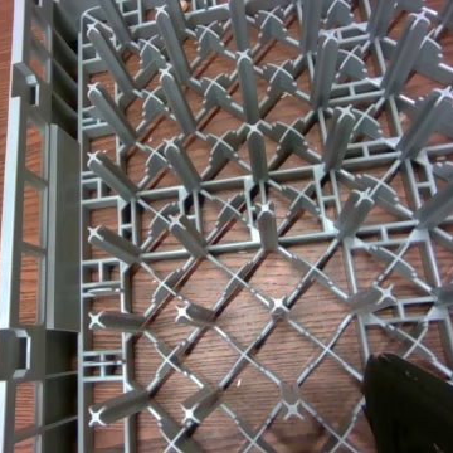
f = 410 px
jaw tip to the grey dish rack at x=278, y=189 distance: 24.0 centimeters
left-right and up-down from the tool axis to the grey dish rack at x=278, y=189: right: 7.9 centimeters, then down: 3.4 centimeters
